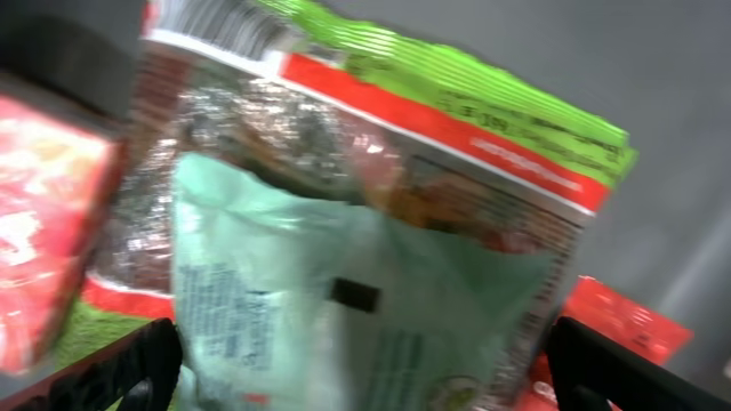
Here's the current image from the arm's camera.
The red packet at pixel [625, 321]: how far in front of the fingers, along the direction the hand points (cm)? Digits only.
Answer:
2.2
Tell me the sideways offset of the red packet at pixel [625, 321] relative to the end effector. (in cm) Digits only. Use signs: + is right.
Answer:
8.7
